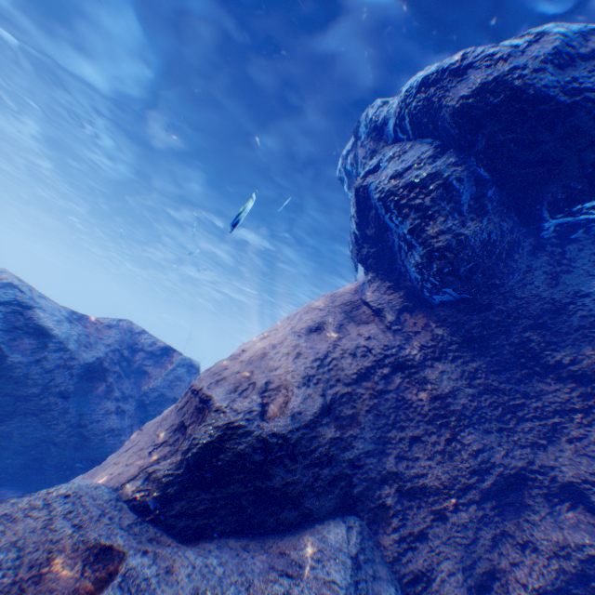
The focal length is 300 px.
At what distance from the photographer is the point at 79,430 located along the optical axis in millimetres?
5895

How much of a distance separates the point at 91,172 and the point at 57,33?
29.9 ft

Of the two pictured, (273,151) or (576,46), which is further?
(273,151)

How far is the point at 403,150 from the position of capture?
14.8 ft

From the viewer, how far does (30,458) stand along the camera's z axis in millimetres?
5699

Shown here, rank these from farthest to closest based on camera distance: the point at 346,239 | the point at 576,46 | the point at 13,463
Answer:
the point at 346,239
the point at 13,463
the point at 576,46

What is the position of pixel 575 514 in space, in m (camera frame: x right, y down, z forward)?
(3.33, 2.61, 3.57)

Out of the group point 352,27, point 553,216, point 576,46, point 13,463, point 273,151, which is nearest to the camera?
point 576,46

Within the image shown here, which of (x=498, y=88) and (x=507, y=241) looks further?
(x=507, y=241)

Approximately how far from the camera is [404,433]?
4.32 m

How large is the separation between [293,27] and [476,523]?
387 inches

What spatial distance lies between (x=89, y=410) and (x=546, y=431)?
7.80 meters

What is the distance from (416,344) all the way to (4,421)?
7.36 meters

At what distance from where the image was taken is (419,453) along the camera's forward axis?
4207 mm

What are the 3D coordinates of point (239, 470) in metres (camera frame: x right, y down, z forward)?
(-0.68, 2.04, 3.50)

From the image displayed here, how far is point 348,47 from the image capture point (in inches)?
264

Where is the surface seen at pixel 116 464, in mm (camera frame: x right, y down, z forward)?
(-2550, 2353, 4195)

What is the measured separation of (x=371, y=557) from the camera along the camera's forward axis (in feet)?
11.6

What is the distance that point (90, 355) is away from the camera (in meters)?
6.06

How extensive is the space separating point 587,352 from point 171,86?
12.4 meters

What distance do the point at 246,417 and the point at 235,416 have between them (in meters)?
0.14

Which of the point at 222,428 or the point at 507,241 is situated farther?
the point at 507,241

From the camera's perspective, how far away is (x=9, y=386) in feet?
17.0
